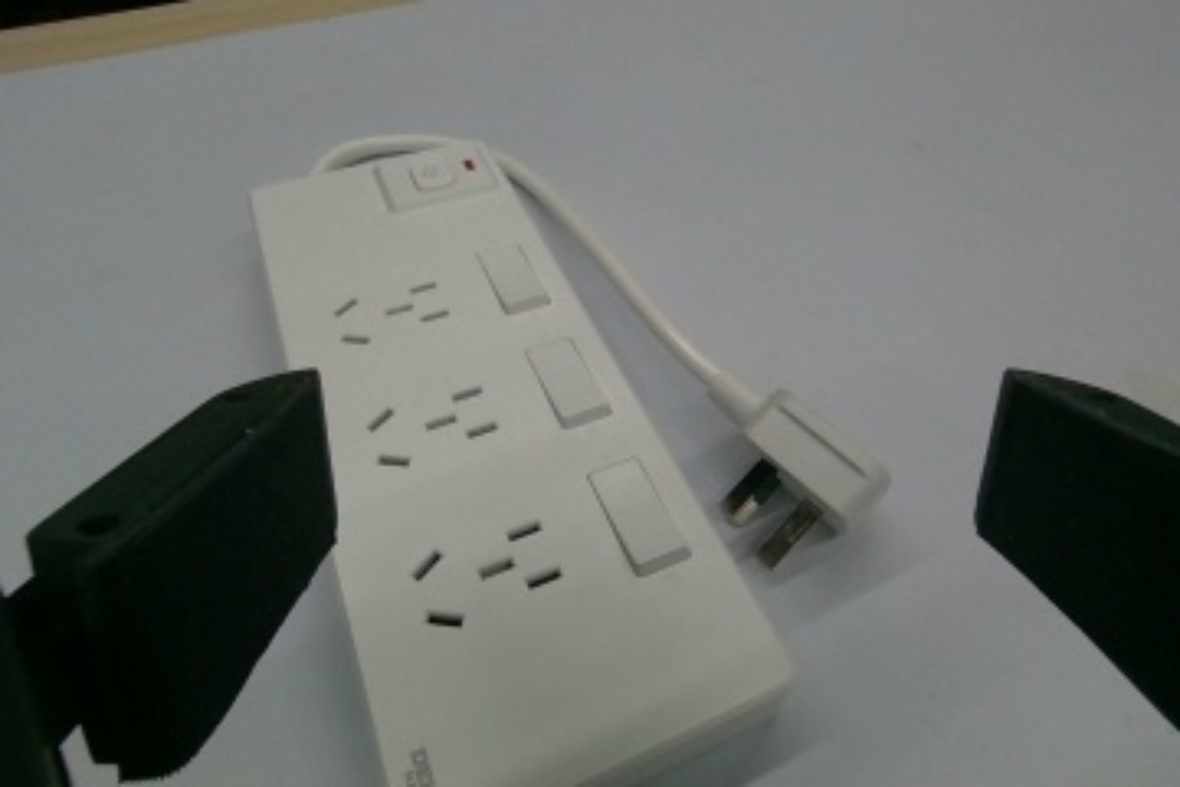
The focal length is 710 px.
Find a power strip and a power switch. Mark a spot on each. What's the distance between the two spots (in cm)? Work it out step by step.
Power strip: at (571, 654), depth ≈ 15.0 cm
Power switch: at (640, 519), depth ≈ 16.8 cm
Gap in the image plane ≈ 2.9 cm
Depth gap = 16.8 - 15.0 = 1.8 cm
Distance = sqrt(gap in the image plane^2 + depth gap^2) = sqrt(2.9^2 + 1.8^2) = 3.4 cm
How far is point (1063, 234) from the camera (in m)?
0.277
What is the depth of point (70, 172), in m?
0.284
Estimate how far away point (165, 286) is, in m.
0.247
